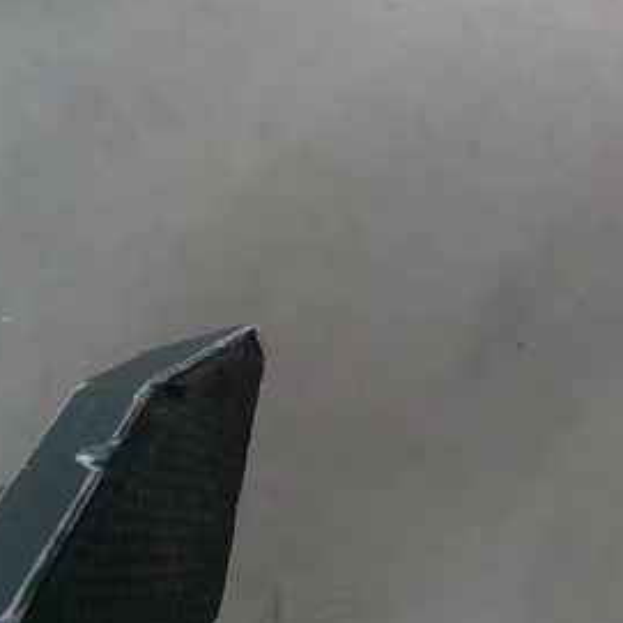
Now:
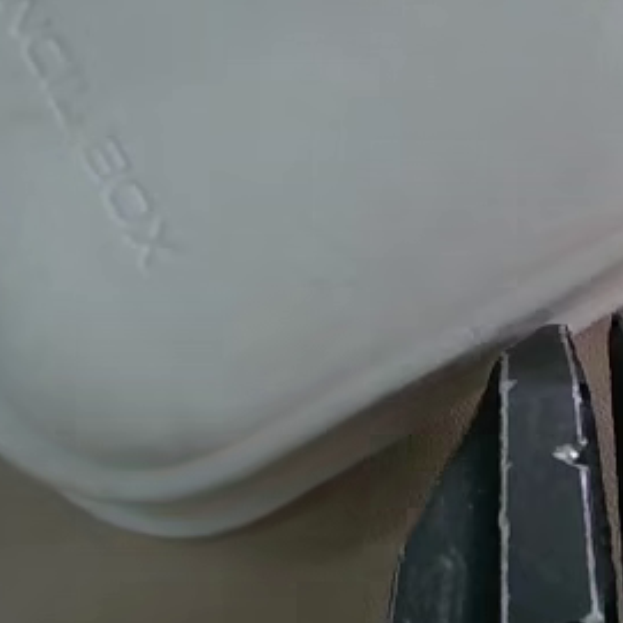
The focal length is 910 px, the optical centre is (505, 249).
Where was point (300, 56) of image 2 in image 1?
out of view
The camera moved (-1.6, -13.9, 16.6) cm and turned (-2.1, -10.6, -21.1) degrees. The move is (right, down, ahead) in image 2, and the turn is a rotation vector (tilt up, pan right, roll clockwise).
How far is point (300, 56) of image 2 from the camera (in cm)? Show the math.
In image 1: out of view, so can't triangulate
Depth ~ 9.9 cm
